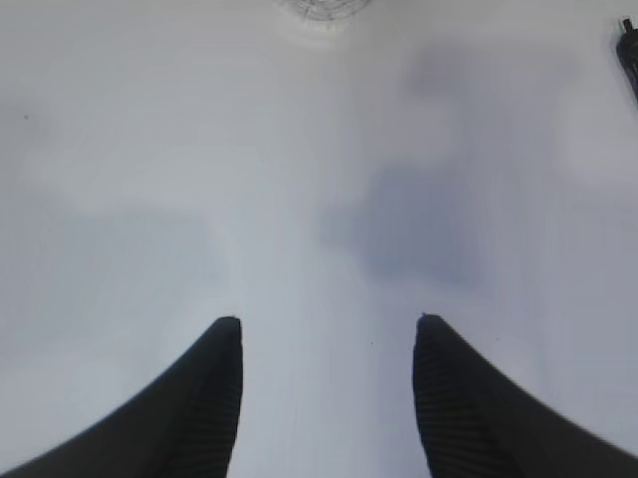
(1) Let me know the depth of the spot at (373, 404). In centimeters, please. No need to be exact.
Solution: About 27 centimeters.
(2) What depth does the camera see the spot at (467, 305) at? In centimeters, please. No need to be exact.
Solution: About 28 centimeters.
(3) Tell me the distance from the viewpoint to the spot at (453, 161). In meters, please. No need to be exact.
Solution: Close to 0.29 meters.
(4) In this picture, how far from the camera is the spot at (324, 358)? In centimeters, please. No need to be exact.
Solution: The camera is 27 centimeters from the spot at (324, 358).
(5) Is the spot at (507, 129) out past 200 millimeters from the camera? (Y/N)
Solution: Y.
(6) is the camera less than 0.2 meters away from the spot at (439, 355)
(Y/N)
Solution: Y.
